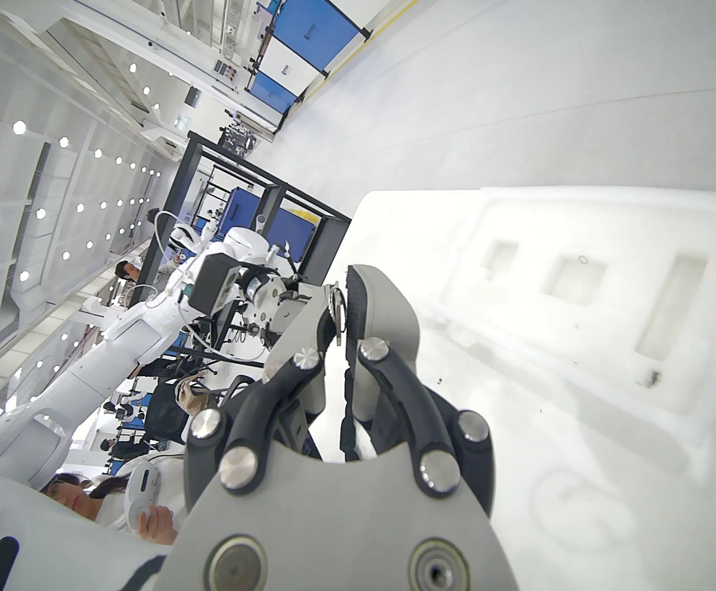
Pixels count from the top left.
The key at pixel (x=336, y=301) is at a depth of 0.12 m.
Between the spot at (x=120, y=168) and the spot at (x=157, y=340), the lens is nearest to the spot at (x=157, y=340).
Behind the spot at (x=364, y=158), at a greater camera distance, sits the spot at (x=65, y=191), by 1.66 m.
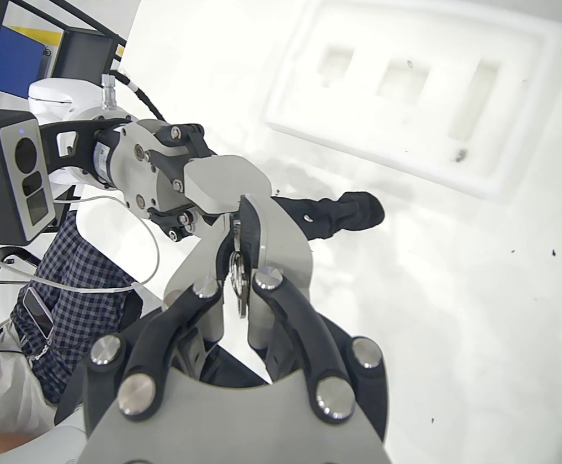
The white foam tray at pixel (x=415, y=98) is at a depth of 0.34 m.
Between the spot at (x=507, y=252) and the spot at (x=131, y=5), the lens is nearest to the spot at (x=507, y=252).
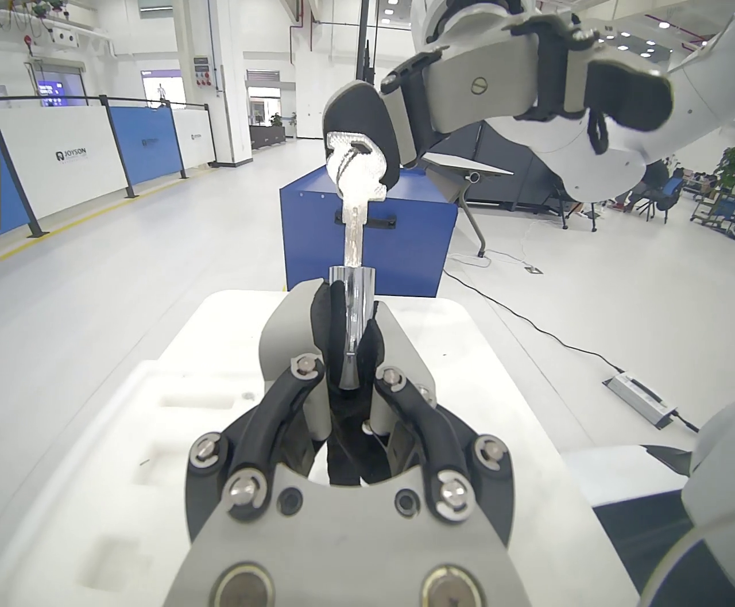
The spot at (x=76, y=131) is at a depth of 2.59 m.
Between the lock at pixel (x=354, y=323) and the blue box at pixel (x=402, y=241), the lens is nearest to the lock.
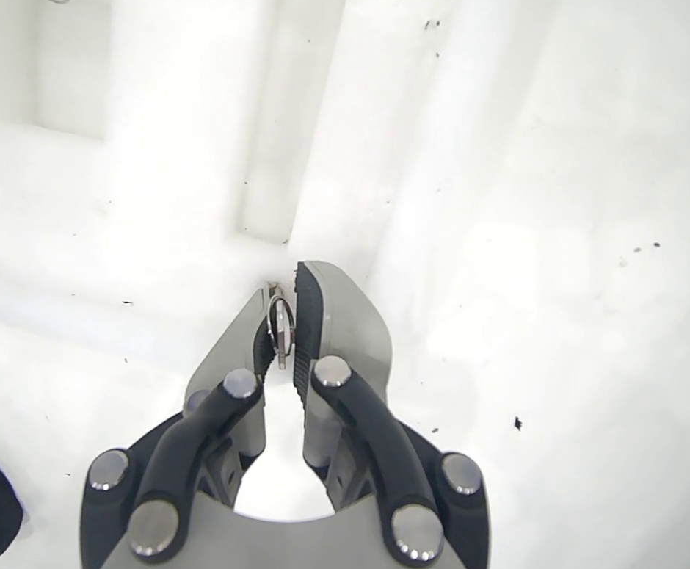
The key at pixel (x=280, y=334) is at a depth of 0.11 m.
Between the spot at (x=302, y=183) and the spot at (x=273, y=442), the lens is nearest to the spot at (x=302, y=183).
